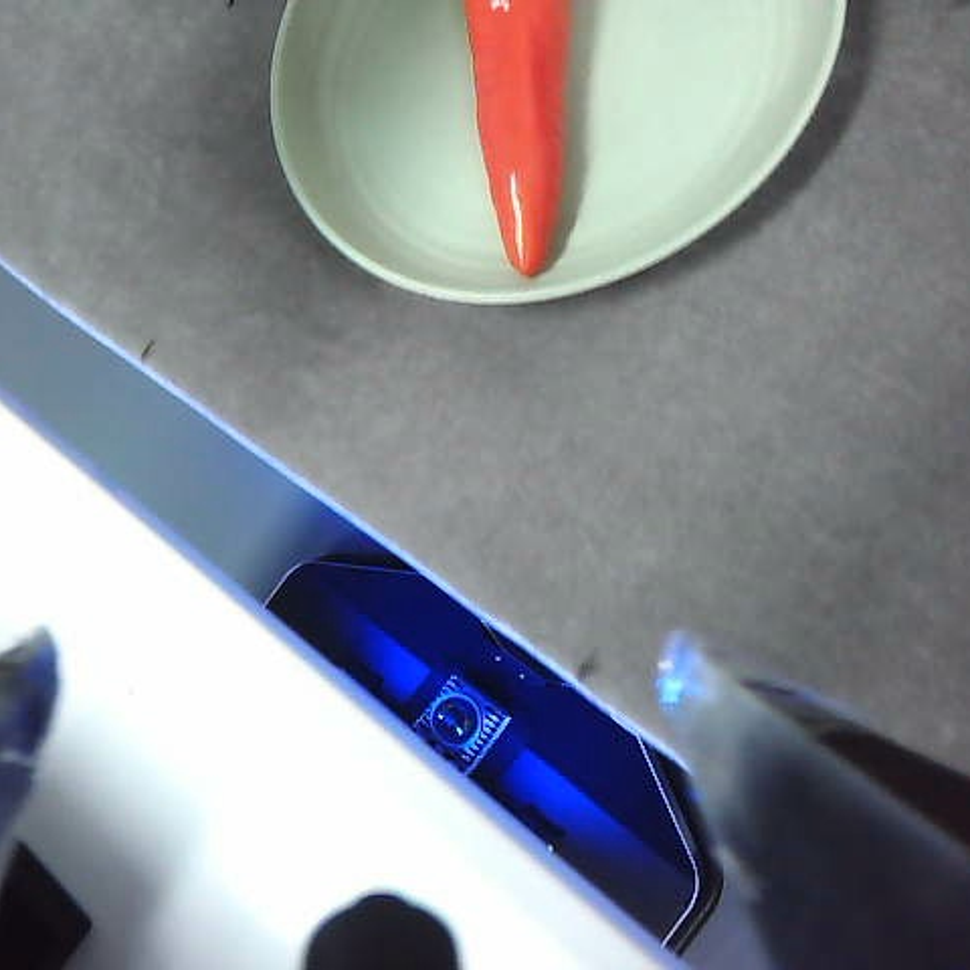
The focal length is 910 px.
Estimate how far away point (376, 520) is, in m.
0.333
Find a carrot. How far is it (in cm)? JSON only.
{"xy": [522, 120], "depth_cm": 30.8}
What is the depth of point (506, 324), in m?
0.329
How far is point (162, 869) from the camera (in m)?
0.343
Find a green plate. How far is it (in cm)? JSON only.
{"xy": [374, 140], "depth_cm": 35.8}
